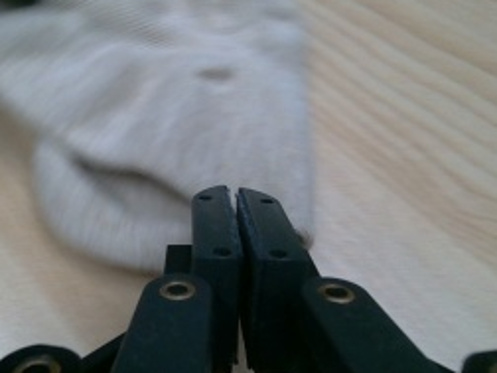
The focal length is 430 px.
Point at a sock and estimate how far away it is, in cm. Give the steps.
Pixel: (146, 66)
Opposite edges: (35, 126), (306, 105)
Apparent size = sqrt((306 - 35)^2 + (126 - 105)^2) = 272 px
True size ≈ 8.1 cm
Depth = focal length * true size / apparent size = 430 * 8.1 / 272 = 12.8 cm
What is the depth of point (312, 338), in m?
0.064
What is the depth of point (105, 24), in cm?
14.4
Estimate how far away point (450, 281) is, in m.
0.111
